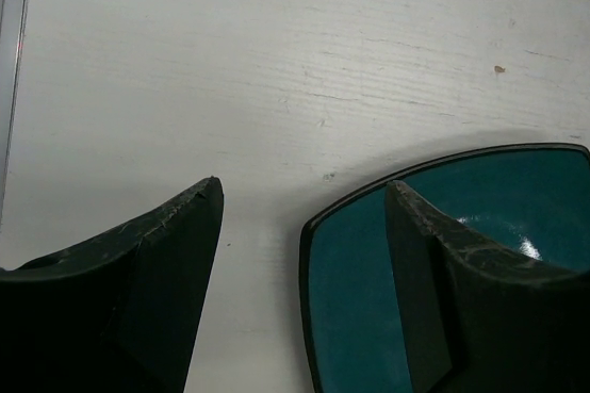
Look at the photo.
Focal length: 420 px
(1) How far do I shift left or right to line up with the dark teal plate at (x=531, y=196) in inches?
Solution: right 4.9
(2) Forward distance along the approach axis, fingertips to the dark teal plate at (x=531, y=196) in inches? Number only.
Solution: 1.7
